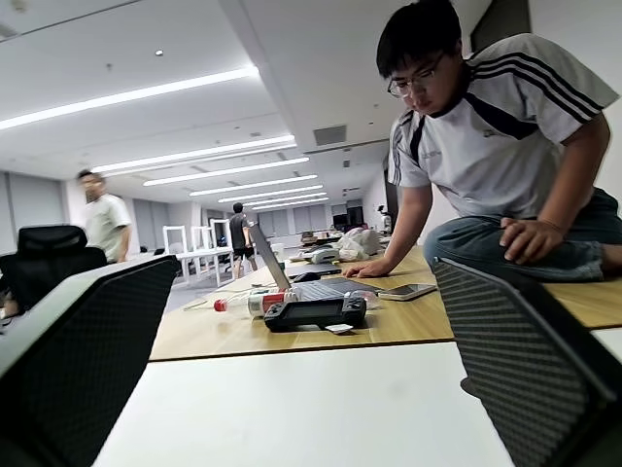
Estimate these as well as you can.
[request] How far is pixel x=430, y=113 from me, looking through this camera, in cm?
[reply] 80.7
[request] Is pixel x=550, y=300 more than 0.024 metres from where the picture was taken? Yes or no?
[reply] yes
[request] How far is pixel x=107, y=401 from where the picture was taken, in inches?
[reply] 2.5
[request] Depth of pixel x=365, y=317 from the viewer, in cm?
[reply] 58.0
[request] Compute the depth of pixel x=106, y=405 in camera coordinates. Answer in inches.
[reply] 2.5
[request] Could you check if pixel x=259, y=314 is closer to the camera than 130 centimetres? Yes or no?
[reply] yes
